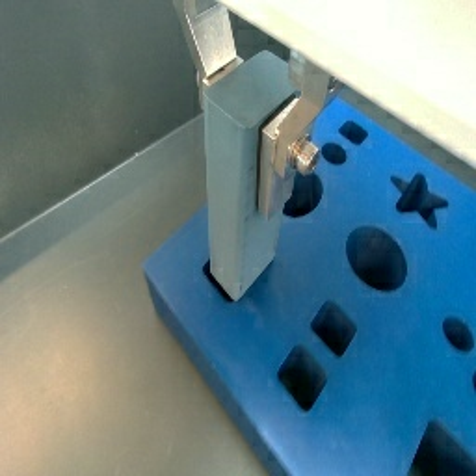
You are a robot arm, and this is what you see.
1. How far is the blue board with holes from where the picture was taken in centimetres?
It's about 17.1 centimetres away.
